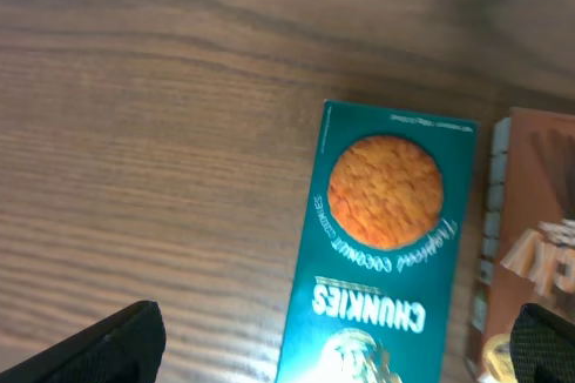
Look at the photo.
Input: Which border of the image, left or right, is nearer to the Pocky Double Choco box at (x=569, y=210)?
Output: Right
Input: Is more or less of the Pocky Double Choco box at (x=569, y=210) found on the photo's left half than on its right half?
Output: Less
